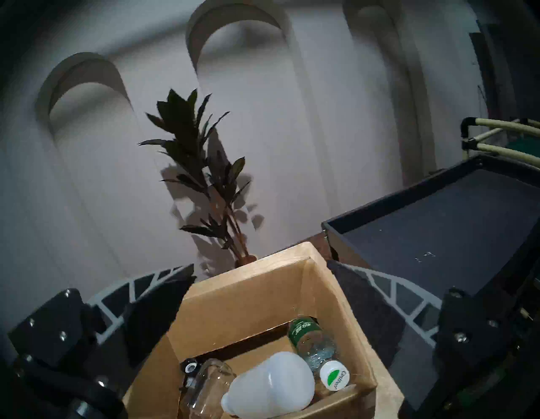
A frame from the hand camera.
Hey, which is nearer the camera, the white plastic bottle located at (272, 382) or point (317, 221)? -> The white plastic bottle located at (272, 382)
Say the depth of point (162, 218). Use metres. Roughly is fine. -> 1.85 m
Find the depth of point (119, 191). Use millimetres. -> 1699 mm
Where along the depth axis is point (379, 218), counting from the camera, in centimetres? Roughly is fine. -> 57 cm
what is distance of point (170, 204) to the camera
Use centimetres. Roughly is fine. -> 183 cm
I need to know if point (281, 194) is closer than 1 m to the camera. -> No
